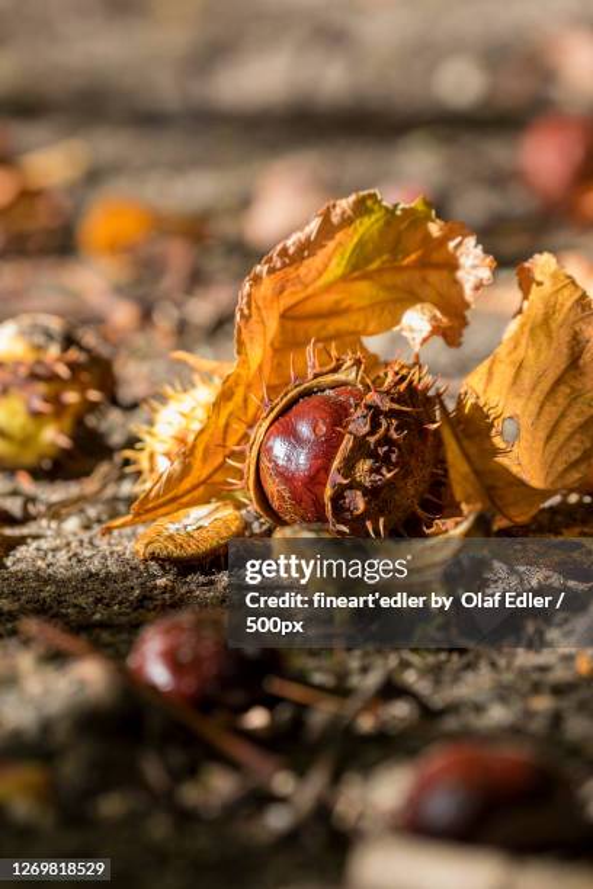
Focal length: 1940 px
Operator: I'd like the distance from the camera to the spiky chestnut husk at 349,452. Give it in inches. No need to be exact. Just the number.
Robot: 18
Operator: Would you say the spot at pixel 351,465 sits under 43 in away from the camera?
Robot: Yep.
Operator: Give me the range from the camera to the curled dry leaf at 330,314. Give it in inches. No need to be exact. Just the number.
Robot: 20
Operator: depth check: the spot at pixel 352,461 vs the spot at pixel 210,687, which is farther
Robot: spot at pixel 352,461
